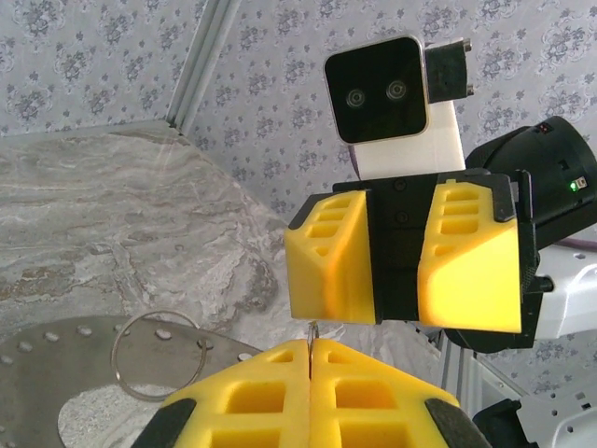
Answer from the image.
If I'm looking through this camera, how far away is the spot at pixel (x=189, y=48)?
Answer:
73.3 cm
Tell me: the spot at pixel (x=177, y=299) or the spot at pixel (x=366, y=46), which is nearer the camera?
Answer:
the spot at pixel (x=366, y=46)
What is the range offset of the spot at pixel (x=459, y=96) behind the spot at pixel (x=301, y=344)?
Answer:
7.1 cm
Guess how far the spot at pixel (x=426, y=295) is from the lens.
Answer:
9.2 cm
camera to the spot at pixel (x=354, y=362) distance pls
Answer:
7.6 cm
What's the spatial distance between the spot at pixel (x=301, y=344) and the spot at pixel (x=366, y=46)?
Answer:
12.6 cm
